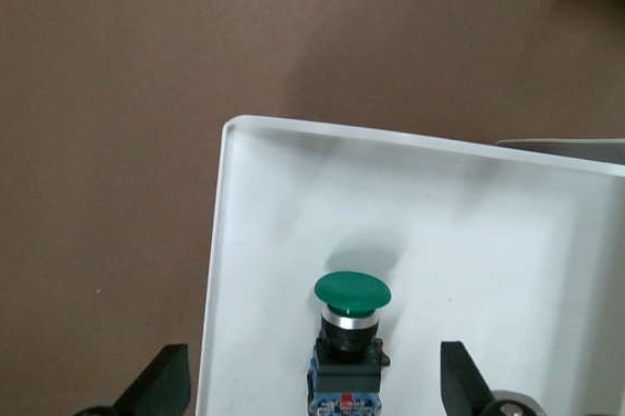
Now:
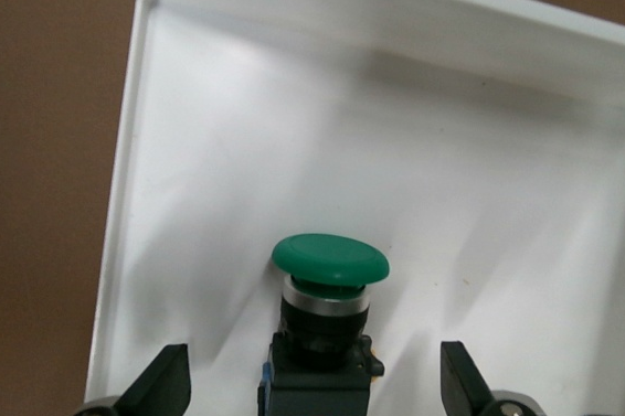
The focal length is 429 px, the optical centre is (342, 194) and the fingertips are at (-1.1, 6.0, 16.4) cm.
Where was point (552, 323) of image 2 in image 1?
[516, 328]
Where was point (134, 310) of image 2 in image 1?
[226, 324]
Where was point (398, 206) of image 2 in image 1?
[399, 250]
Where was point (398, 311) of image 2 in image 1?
[401, 320]
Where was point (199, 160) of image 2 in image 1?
[265, 227]
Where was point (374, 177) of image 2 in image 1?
[382, 231]
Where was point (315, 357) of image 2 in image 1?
[344, 354]
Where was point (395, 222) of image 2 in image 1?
[398, 260]
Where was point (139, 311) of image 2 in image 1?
[230, 325]
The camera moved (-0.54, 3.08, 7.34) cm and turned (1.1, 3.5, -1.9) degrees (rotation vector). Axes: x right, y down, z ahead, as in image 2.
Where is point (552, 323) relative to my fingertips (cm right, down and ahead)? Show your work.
In image 1: (516, 328)
Lens distortion: small
Without the rotation = (516, 328) rotated by (-1.1, -3.5, 1.9) degrees = (483, 339)
Disparity in x = 483 − 552 = -69 px
Pixels from centre = 483 − 342 = 141 px
Depth = (focal length × move right − pixels from centre × move ahead) / disparity = (429 × (-0.54) − 141 × 7.34) / (-69) = (-231.66 − 1034.94) / (-69) = -1266.6 / (-69) = 18.4 cm
Right of the camera ≈ 9.1 cm
Down from the camera ≈ 5.6 cm
From the fingertips = (right, down, depth) − fingertips = (9.1, 5.6, 18.4) − (-1.1, 6.0, 16.4) = (10.2, -0.4, 2.0) cm
Would closing now pinch that exact spot? no
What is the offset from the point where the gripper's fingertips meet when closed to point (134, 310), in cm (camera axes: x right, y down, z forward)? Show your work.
In image 1: (226, 324)
Lens distortion: small
Without the rotation = (226, 324) rotated by (-1.1, -3.5, 1.9) degrees = (192, 331)
Disparity in x = 192 − 134 = 58 px
Pixels from centre = 192 − 342 = -150 px
Depth = (focal length × move right − pixels from centre × move ahead) / disparity = (429 × (-0.54) − (-150) × 7.34) / 58 = (-231.66 − (-1101)) / 58 = 869.34 / 58 = 15.0 cm
Right of the camera = (x − centre x) × depth / focal length = (134 − 342) × 15.0 / 429 = -7.3 cm
Down from the camera = (y − centre y) × depth / focal length = (310 − 194) × 15.0 / 429 = 4.1 cm
From the fingertips = (right, down, depth) − fingertips = (-7.3, 4.1, 15.0) − (-1.1, 6.0, 16.4) = (-6.2, -1.9, -1.4) cm
Would closing now pinch that exact spot? no
